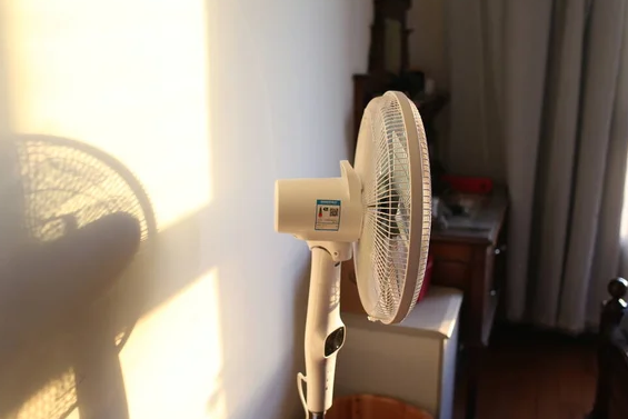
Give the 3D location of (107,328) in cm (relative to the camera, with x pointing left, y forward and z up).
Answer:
(31, 93, -18)

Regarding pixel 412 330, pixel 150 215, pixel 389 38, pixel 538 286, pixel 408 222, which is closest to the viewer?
pixel 408 222

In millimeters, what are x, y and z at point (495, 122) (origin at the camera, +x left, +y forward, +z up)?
(-765, 2613, 366)

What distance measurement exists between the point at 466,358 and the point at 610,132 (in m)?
1.08

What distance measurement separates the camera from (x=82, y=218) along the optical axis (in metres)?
0.85

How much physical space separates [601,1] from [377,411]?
171 cm

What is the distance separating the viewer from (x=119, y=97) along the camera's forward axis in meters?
0.90

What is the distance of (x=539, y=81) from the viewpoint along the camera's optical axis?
2.38m

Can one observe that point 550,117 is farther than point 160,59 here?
Yes

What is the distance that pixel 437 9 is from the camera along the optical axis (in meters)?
2.64

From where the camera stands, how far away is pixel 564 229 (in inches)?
98.1

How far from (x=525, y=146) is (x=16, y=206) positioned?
2070 millimetres

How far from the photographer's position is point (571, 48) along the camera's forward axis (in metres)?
2.33

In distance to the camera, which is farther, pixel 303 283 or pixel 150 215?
pixel 303 283

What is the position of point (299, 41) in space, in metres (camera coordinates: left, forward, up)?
(0.04, 1.54, 0.42)

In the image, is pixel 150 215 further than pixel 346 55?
No

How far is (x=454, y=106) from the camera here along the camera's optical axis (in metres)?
2.64

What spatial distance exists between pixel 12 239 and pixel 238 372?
71 centimetres

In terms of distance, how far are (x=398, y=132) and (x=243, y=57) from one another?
0.53 metres

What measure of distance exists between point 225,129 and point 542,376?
1.86m

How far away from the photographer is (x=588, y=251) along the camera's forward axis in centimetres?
247

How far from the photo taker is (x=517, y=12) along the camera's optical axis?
2355 millimetres

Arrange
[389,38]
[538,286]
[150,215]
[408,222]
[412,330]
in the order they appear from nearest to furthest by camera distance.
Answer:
1. [408,222]
2. [150,215]
3. [412,330]
4. [389,38]
5. [538,286]
